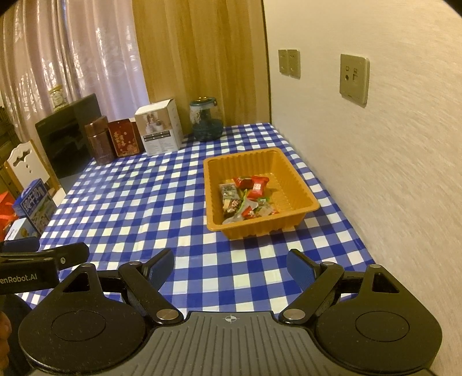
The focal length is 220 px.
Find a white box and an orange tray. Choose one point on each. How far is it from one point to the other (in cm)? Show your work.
White box: at (158, 120), depth ≈ 72.5 cm
Orange tray: at (292, 199), depth ≈ 48.5 cm
Difference in the image plane ≈ 49.6 cm
Depth difference = 72.5 - 48.5 = 24.0 cm
Distance = sqrt(difference in the image plane^2 + depth difference^2) = sqrt(49.6^2 + 24.0^2) = 55.1 cm
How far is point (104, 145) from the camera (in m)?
0.777
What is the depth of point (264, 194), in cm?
51.9
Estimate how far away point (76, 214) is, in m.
0.566
